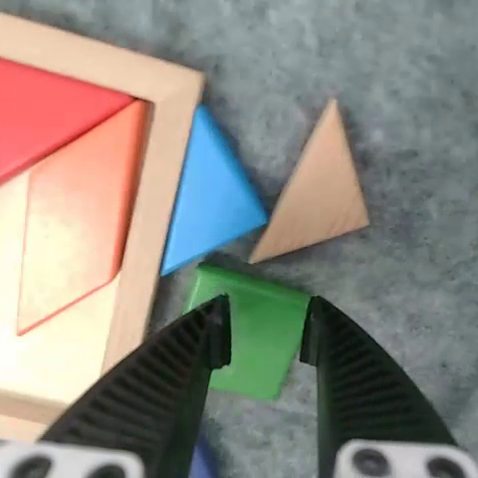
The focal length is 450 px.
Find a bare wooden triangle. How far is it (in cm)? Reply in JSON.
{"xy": [317, 194], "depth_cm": 11.8}
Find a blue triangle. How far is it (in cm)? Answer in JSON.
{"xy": [211, 194], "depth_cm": 11.8}
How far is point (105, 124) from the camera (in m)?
0.112
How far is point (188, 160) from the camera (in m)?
0.116
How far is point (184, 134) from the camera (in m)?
0.113
